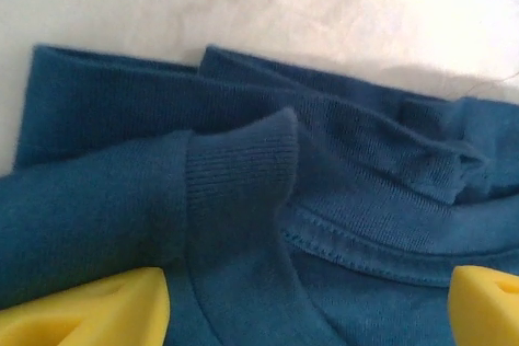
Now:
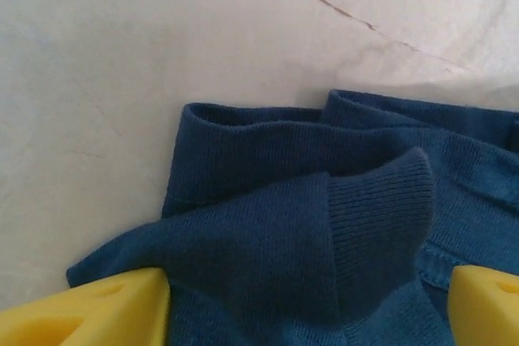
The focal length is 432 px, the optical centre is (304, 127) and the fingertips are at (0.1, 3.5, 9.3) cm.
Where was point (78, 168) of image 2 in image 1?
out of view
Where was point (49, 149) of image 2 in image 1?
out of view
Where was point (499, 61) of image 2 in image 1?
[368, 24]
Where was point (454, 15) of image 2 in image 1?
out of view
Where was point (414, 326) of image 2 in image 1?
[270, 283]
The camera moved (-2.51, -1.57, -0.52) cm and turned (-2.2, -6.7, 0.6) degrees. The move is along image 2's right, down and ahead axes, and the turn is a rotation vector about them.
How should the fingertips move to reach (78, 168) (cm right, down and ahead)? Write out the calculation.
Match in image 1: out of view, so can't triangulate
Depth by eye: about 8.6 cm
Right of the camera = (x - centre x) * depth / focal length = (78 - 304) * 8.6 / 432 = -4.5 cm
Down from the camera = (y - centre y) * depth / focal length = (168 - 127) * 8.6 / 432 = 0.8 cm
Offset = (right, down, depth) - fingertips = (-4.5, 0.8, 8.6) - (0.1, 3.5, 9.3) = (-4.6, -2.7, -0.7) cm
Is that point where the fingertips would close? no
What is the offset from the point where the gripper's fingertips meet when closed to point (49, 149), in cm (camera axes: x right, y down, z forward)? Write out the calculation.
Match in image 1: out of view, so can't triangulate
Depth by eye: about 8.4 cm
Right of the camera = (x - centre x) * depth / focal length = (49 - 304) * 8.4 / 432 = -5.0 cm
Down from the camera = (y - centre y) * depth / focal length = (149 - 127) * 8.4 / 432 = 0.4 cm
Offset = (right, down, depth) - fingertips = (-5.0, 0.4, 8.4) - (0.1, 3.5, 9.3) = (-5.1, -3.1, -0.9) cm
Is that point where the fingertips would close? no
